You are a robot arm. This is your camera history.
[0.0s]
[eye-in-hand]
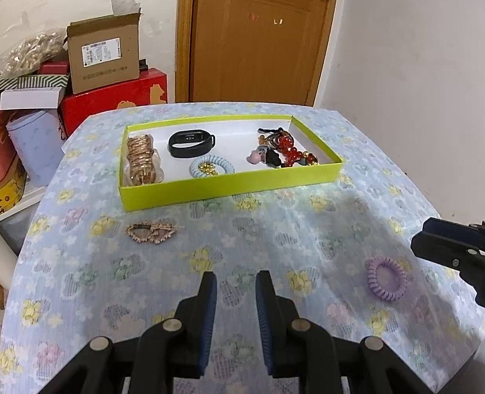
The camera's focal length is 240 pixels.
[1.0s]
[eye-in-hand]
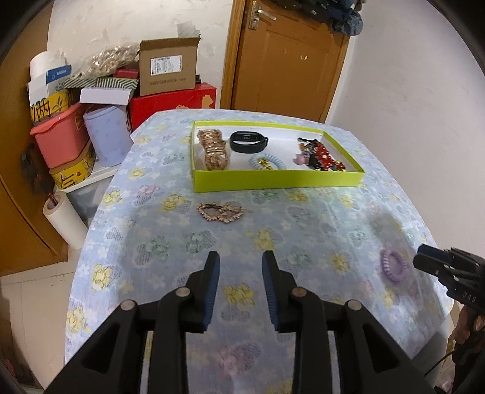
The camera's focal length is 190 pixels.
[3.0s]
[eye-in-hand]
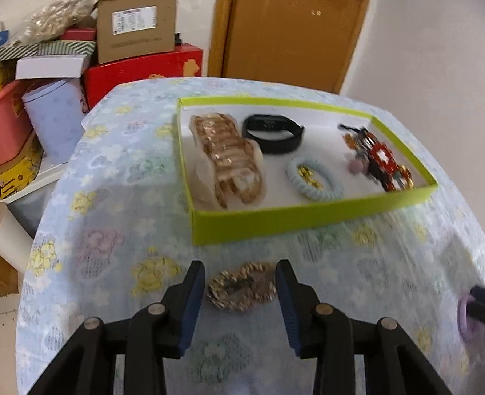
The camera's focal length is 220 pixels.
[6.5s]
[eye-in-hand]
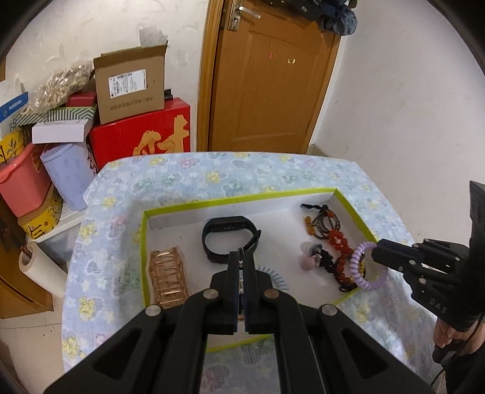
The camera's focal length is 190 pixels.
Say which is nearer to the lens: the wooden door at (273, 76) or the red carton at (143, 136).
The red carton
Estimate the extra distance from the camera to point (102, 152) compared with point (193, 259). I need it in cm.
32.0cm
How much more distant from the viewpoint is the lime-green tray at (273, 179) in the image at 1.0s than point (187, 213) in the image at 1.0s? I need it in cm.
3.2cm
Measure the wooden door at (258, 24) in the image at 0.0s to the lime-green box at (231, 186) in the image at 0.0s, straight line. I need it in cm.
104.9cm
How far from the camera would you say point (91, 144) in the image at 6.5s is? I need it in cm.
47.2cm
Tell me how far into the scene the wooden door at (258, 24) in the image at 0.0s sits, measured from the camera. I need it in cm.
93.2cm
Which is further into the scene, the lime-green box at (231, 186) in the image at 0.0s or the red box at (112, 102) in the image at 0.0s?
The red box
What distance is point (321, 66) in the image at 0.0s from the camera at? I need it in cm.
129.9cm
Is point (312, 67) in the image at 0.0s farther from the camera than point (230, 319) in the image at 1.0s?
Yes
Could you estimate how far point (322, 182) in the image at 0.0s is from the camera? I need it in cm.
31.7cm
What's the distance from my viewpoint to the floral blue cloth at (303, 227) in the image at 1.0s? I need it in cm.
20.9cm
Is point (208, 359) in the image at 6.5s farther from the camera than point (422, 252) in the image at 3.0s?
No
